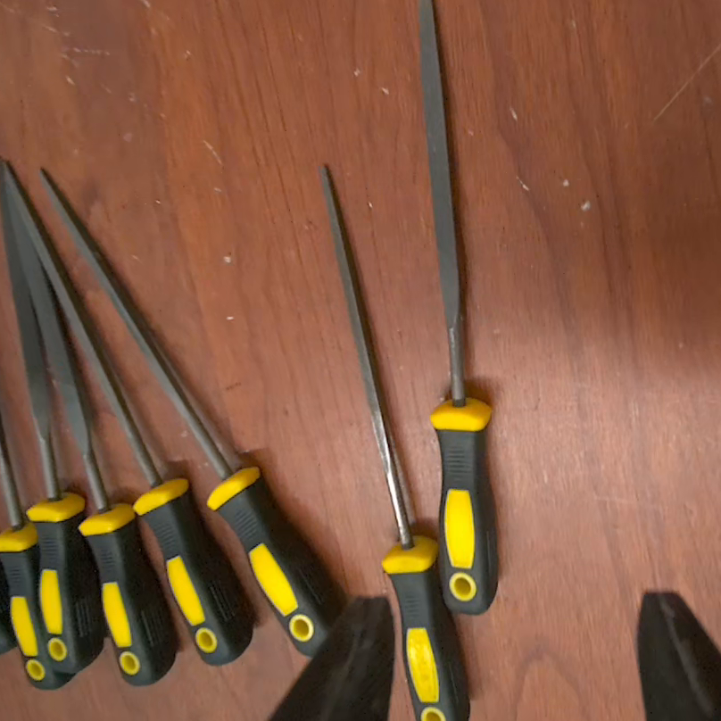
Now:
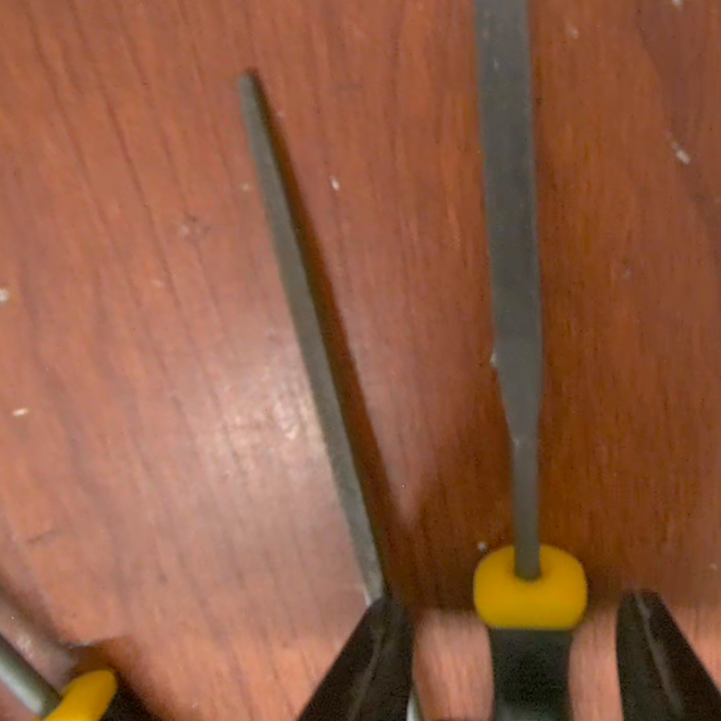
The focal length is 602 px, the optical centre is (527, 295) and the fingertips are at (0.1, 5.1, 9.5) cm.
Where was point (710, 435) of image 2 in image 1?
[555, 335]
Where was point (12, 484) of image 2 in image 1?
[222, 357]
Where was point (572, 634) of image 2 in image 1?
[481, 435]
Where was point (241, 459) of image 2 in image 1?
[326, 347]
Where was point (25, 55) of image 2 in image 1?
[248, 153]
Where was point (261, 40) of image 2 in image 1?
[341, 143]
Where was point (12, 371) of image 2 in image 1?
[228, 297]
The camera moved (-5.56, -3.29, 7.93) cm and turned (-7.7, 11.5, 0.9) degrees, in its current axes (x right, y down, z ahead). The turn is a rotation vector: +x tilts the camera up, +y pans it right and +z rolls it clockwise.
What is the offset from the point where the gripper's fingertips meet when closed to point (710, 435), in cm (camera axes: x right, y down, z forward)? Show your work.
In image 1: (555, 335)
Lens distortion: small
Without the rotation = (555, 335) rotated by (7.7, -11.5, -0.9) degrees = (433, 254)
Parallax in x = 433 − 710 = -277 px
Pixels from centre = 433 − 527 = -94 px
Depth = (focal length × move right − pixels from centre × move ahead) ÷ parallax = (602 × (-5.56) − (-94) × 7.93) ÷ (-277) = (-3347.12 − (-745.42)) ÷ (-277) = -2601.7 ÷ (-277) = 9.4 cm
Right of the camera ≈ 2.9 cm
Down from the camera ≈ 2.0 cm
Offset = (right, down, depth) − fingertips = (2.9, 2.0, 9.4) − (0.1, 5.1, 9.5) = (2.8, -3.1, -0.1) cm
Between the fingers? no
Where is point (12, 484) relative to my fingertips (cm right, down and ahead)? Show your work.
In image 1: (222, 357)
Lens distortion: small
Without the rotation = (222, 357) rotated by (7.7, -11.5, -0.9) degrees = (53, 285)
Parallax in y = 285 − 484 = -199 px
Pixels from centre = 285 − 295 = -10 px
Depth = (focal length × move down − pixels from centre × move ahead) ÷ parallax = (602 × (-3.29) − (-10) × 7.93) ÷ (-199) = (-1980.58 − (-79.3)) ÷ (-199) = -1901.28 ÷ (-199) = 9.6 cm
Right of the camera ≈ -8.2 cm
Down from the camera ≈ 2.8 cm
Offset = (right, down, depth) − fingertips = (-8.2, 2.8, 9.6) − (0.1, 5.1, 9.5) = (-8.3, -2.3, 0.1) cm
Between the fingers? no
